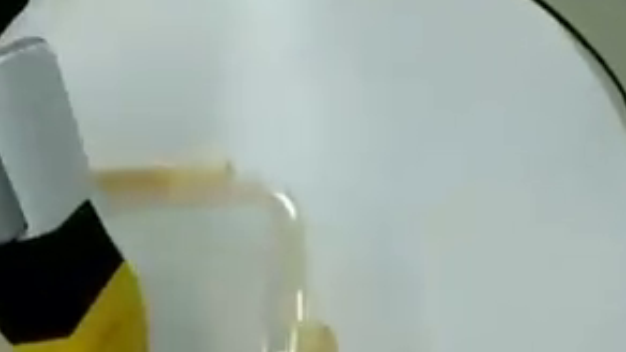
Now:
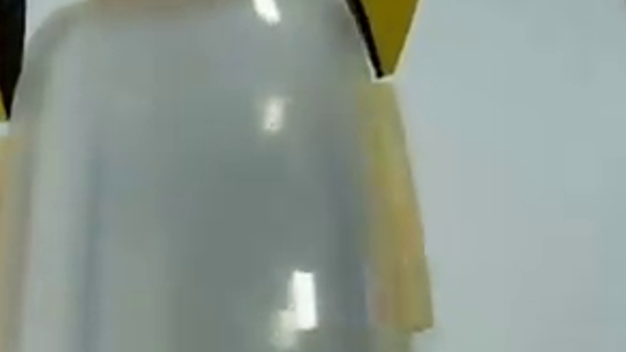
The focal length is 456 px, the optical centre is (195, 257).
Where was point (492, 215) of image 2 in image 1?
out of view
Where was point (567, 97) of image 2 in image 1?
[540, 258]
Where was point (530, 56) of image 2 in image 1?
[507, 217]
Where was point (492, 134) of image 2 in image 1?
[453, 307]
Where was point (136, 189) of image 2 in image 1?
out of view
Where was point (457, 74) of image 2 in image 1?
[427, 244]
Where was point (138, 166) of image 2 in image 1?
out of view
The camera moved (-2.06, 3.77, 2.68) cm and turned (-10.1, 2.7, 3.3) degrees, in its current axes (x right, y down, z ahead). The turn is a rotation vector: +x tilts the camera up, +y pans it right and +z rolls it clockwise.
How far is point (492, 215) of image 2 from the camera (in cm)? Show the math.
Match in image 1: out of view, so can't triangulate
Depth: about 15.8 cm
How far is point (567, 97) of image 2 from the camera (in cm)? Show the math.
Match in image 1: (540, 258)
Lens distortion: too large to triangulate
Depth: about 16.0 cm
